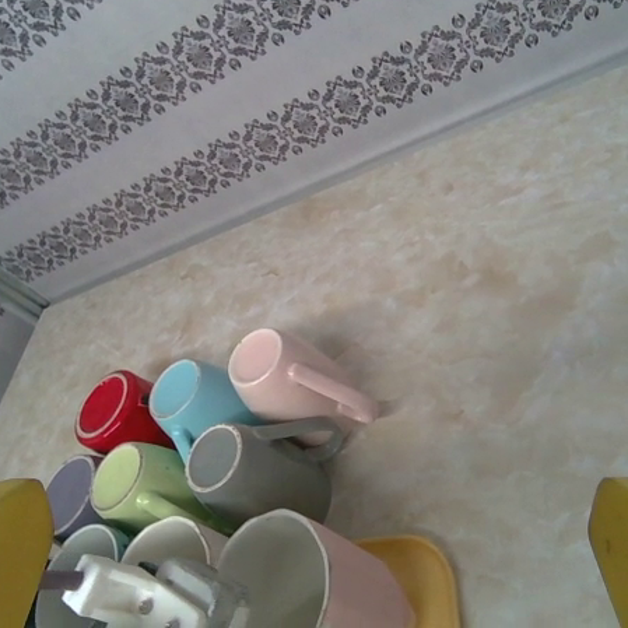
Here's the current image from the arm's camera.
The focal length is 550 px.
<question>OK, so which way does the pale pink mug at (284, 379) need to be slid to line up with the gripper, left or right in this view?</question>
<answer>right</answer>
<question>If the gripper's fingertips can go 47 cm, is the grey mug at (248, 473) too far away to reach in a straight line? Answer yes or no.</question>
<answer>no</answer>
<question>Determine whether the light blue mug at (195, 397) lies to the right or left of the gripper in image coordinates.</question>
<answer>left</answer>
